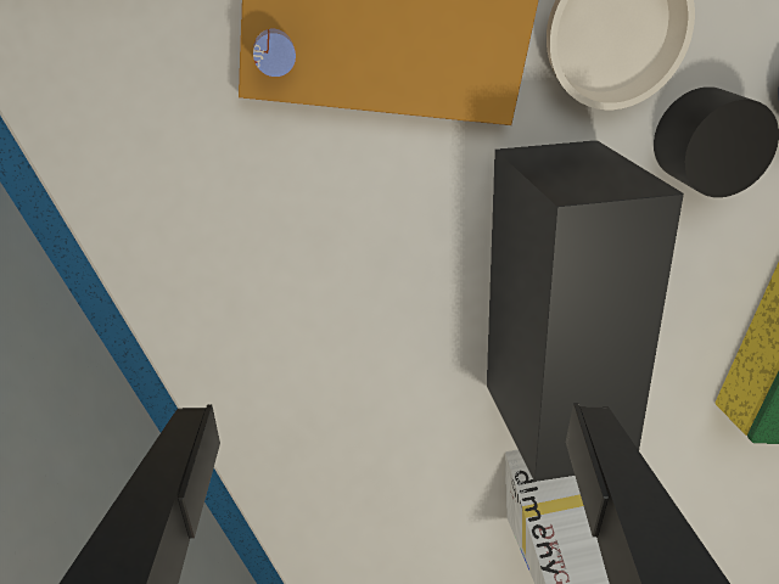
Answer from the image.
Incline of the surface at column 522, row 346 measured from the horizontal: 90°
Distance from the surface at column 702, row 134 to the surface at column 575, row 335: 4 inches
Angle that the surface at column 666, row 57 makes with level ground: 76°
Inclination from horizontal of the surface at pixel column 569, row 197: 90°
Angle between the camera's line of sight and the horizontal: 61°
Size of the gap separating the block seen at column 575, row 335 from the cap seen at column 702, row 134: 1 inch
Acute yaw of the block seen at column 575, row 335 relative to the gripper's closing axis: 88°
